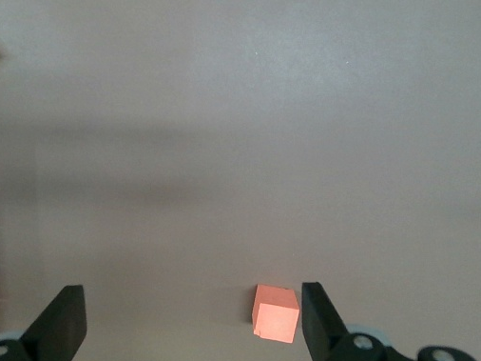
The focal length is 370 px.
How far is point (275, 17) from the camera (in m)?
0.540
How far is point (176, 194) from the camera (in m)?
0.592
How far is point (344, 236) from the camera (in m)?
0.597
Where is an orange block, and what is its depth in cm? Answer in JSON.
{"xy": [277, 307], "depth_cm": 56.2}
